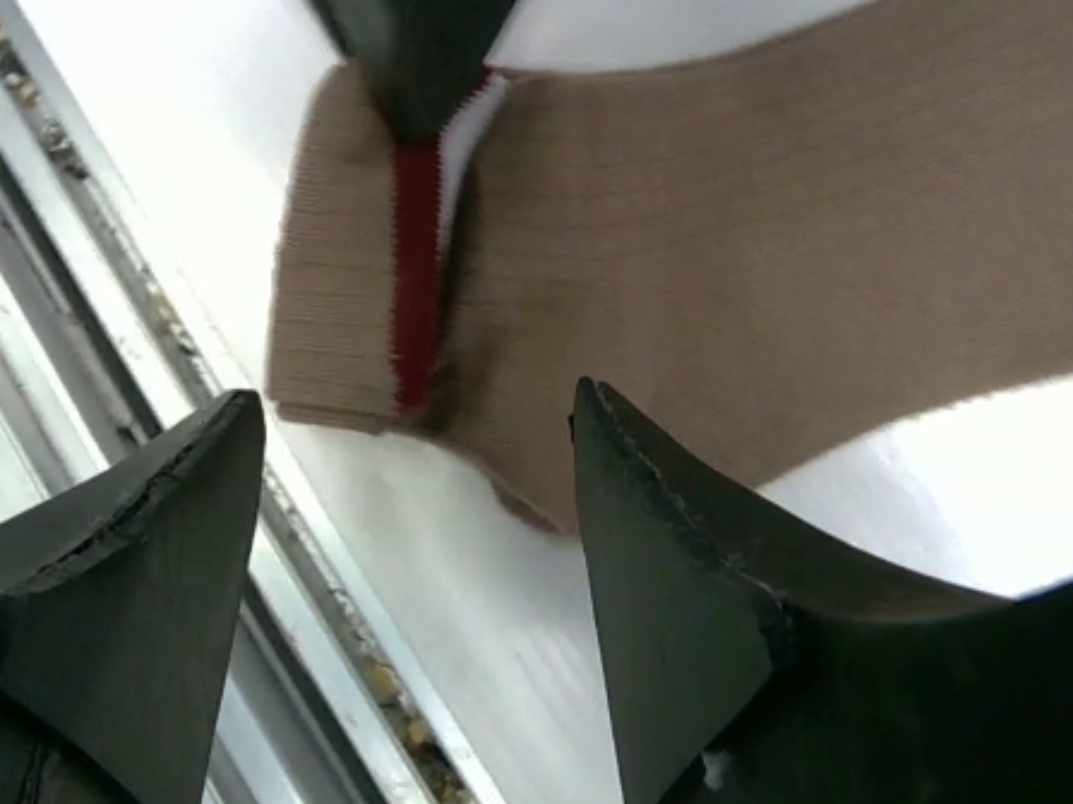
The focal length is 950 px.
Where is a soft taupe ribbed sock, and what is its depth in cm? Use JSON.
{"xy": [927, 200], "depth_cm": 17.2}
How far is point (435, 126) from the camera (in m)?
0.181
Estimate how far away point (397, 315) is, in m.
0.189
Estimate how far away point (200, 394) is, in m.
0.222
